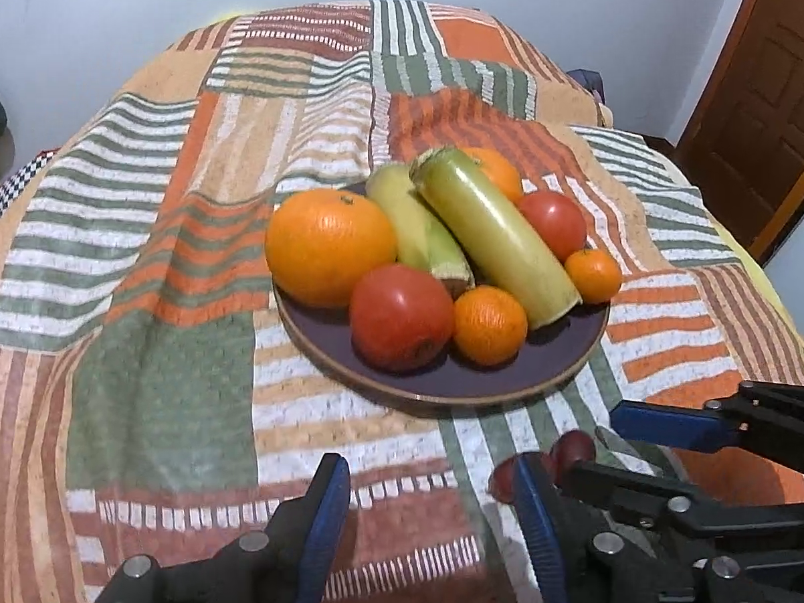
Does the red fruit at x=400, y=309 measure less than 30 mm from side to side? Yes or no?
No.
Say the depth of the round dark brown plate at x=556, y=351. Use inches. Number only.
8.1
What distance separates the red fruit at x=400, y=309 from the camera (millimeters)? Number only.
163
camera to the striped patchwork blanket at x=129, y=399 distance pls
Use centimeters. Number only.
15.9
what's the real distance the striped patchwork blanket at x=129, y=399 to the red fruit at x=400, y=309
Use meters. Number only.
0.140
